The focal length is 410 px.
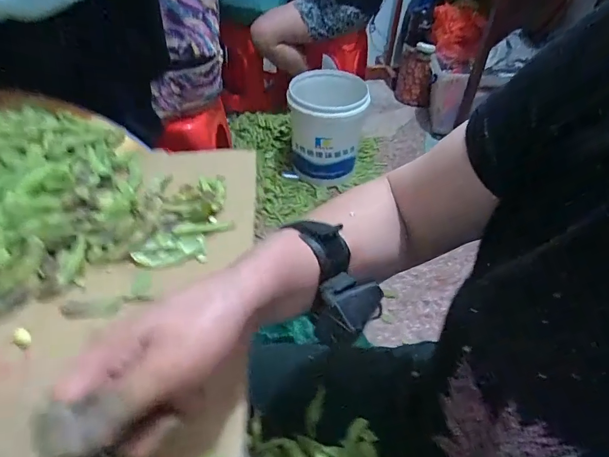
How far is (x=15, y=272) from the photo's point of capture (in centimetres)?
35.4

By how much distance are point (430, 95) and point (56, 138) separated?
1902 mm

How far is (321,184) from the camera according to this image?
160.4cm

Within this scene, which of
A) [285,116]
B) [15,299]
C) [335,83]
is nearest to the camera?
[15,299]

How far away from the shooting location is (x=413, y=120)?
202.2cm

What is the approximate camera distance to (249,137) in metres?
1.725

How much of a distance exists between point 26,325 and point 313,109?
3.905ft

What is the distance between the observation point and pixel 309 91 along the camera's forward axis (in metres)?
1.499

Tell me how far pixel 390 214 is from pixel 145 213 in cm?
24.2

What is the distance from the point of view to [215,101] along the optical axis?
1.170 meters

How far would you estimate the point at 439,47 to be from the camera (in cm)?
196.8

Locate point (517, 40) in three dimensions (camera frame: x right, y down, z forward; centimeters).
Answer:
(91.9, -81.3, 177.2)

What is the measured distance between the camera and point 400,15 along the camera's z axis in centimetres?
214.8

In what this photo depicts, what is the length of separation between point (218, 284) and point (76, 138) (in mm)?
345

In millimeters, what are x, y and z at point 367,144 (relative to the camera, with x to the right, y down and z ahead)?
(286, -381, 1848)

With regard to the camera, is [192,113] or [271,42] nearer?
[192,113]

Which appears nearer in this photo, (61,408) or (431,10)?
(61,408)

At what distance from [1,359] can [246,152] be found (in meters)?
0.323

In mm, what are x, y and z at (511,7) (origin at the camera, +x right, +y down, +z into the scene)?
(841, -899, 1669)

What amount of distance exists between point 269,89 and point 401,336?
128.5 cm

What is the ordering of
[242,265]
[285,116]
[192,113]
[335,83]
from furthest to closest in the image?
[285,116]
[335,83]
[192,113]
[242,265]

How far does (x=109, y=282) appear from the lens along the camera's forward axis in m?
0.366

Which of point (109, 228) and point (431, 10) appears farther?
point (431, 10)
